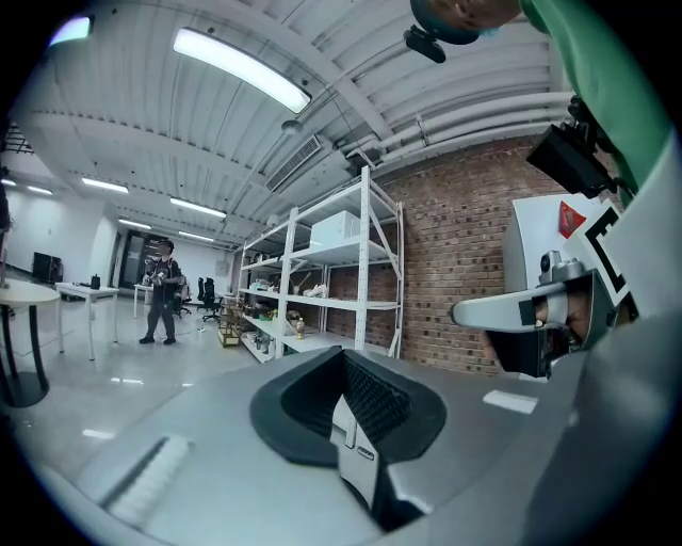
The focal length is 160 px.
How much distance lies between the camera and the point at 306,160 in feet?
5.593

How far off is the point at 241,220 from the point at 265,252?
1.516 metres

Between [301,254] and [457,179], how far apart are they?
1.616 meters

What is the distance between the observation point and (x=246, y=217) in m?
3.755

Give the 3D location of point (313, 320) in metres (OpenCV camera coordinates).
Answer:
(-0.336, 0.688, 2.086)

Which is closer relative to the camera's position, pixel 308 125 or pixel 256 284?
pixel 308 125

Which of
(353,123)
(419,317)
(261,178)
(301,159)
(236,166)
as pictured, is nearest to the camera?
(419,317)

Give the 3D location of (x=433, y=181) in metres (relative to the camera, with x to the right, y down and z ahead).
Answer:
(0.920, -0.855, 1.323)

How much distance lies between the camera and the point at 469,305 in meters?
0.122

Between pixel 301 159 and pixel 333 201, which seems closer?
pixel 333 201

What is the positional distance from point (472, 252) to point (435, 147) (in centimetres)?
102.1

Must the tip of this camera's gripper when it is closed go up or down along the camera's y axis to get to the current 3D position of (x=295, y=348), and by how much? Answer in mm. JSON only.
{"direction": "down", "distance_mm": 620}

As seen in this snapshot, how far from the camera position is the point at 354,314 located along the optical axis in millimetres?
1712

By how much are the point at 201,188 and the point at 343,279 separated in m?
3.282

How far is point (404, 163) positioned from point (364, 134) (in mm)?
587

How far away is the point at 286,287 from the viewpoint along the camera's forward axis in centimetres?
154.1

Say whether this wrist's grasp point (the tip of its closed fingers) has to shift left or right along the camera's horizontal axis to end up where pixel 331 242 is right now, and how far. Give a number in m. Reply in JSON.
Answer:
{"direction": "left", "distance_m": 0.059}

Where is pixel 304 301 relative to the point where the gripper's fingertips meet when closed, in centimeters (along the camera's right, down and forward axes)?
(-29.1, 20.8, 117.1)

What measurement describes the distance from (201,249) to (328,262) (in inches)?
227.31

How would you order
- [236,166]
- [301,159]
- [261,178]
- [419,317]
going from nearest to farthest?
[419,317] → [301,159] → [236,166] → [261,178]

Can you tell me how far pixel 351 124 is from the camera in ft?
4.685

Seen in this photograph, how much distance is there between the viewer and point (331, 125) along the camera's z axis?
1.451m

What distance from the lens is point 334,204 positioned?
132.7 centimetres

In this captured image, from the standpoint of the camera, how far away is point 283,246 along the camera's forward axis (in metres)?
2.702

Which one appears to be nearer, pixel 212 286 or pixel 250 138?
pixel 250 138

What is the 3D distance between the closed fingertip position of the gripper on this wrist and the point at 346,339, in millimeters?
1609

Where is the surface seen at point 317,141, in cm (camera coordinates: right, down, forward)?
(-23.1, -135.8, 143.1)
